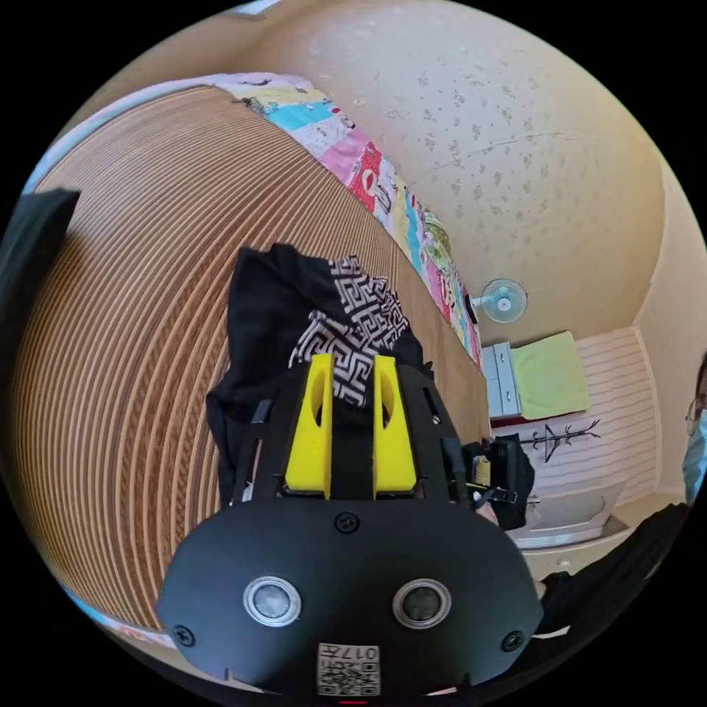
* **distance camera to the point at (378, 341):** 36.0 cm
* **camera depth of the point at (491, 234):** 112.7 cm
* **farther object (the point at (442, 322) | the point at (348, 373)):** the point at (442, 322)
